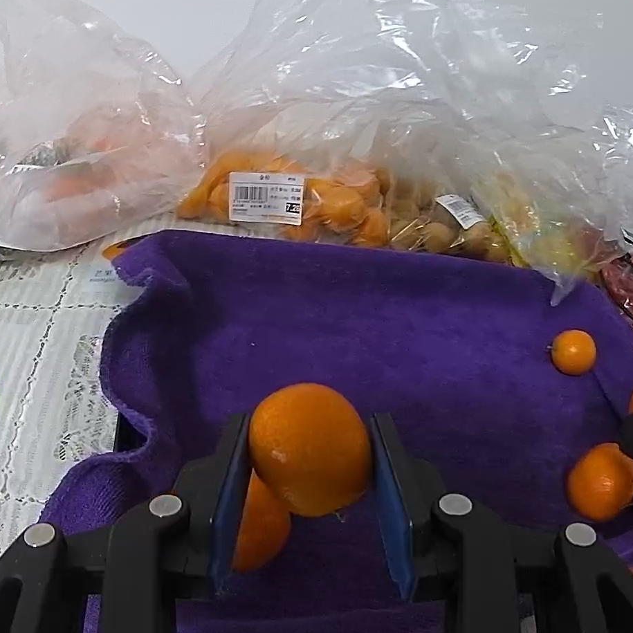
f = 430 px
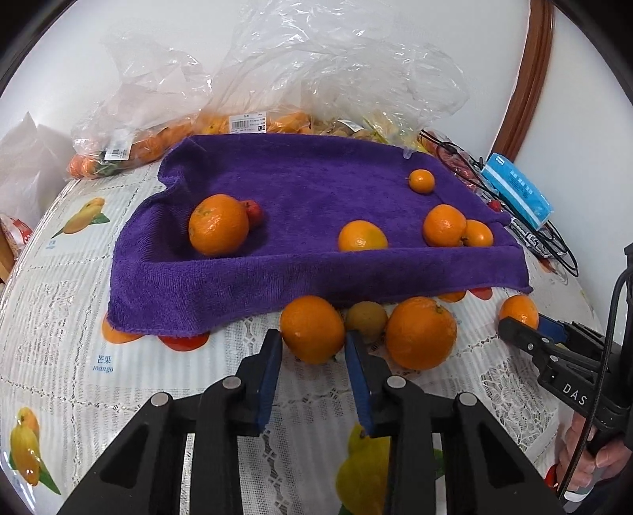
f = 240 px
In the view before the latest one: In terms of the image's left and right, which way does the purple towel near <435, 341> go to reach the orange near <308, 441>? Left
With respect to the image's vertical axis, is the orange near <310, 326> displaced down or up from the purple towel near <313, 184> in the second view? Down
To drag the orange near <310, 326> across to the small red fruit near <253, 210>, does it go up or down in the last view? Up
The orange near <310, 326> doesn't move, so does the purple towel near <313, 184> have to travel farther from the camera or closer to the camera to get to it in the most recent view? Closer
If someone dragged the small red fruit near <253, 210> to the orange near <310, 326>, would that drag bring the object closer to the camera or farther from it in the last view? Closer
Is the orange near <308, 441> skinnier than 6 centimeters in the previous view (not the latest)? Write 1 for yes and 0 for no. 1
